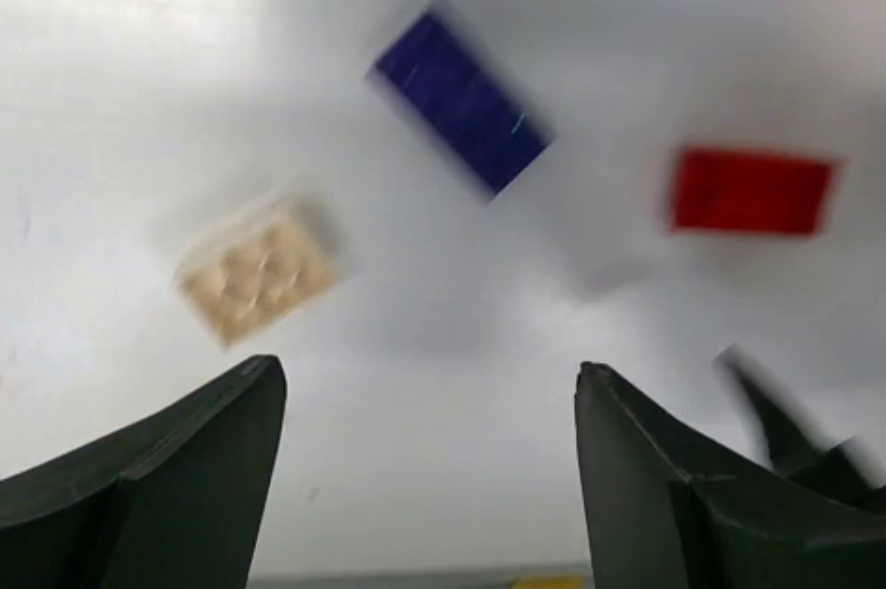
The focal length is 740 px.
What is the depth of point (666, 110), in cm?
27.6
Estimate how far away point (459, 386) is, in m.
0.305
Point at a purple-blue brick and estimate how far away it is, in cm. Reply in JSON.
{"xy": [431, 68], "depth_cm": 24.7}
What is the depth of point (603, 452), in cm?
11.5
